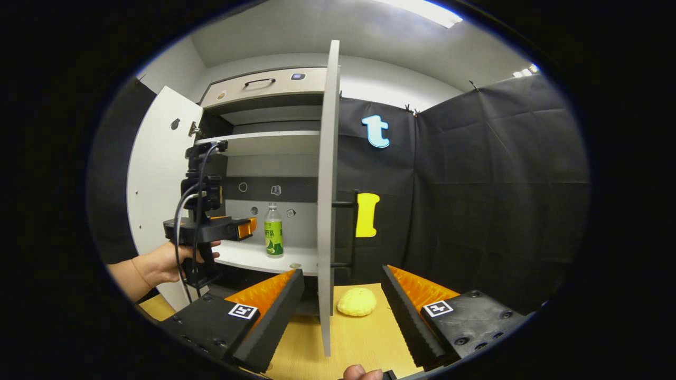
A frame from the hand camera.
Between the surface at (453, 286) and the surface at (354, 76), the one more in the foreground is the surface at (453, 286).
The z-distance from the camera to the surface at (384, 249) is 1.071 metres.
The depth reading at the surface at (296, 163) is 0.719 metres.
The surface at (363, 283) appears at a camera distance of 1.035 metres.
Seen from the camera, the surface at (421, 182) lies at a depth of 1.052 metres.
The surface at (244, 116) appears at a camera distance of 0.570 metres.
